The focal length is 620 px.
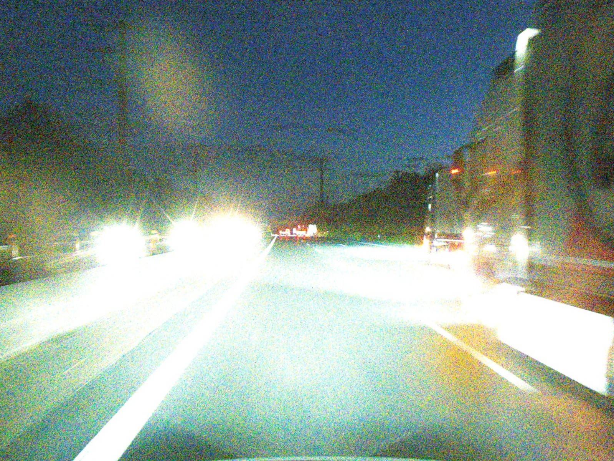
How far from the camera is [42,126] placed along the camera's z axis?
235 ft

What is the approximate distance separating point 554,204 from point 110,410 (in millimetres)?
4818

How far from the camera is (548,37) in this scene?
6908 millimetres

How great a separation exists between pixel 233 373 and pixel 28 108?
72.8m

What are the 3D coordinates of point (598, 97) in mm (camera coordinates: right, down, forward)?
(2644, -1154, 5643)

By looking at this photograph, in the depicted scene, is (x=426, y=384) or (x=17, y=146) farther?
(x=17, y=146)

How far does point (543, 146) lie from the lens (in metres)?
6.92

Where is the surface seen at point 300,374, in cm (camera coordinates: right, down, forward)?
(-7, 145, 657)

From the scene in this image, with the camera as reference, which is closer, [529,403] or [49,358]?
[529,403]

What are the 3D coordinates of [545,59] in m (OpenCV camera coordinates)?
(2.67, -1.82, 6.95)

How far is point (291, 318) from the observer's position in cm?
1061

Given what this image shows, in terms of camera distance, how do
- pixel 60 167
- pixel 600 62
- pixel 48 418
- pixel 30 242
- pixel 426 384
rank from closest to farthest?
pixel 48 418, pixel 600 62, pixel 426 384, pixel 30 242, pixel 60 167

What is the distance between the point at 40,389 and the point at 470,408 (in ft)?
13.0

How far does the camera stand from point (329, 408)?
5.35 meters

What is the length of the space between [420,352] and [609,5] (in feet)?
13.8

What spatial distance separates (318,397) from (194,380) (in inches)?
51.9

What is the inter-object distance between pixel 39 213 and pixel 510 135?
66421mm

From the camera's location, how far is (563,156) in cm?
630

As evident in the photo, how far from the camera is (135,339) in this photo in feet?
27.5

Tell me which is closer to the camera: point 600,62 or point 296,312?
point 600,62

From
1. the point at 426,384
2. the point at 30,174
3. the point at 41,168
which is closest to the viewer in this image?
the point at 426,384

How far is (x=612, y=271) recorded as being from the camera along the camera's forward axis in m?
5.35

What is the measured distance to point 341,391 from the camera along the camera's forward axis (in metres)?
5.83
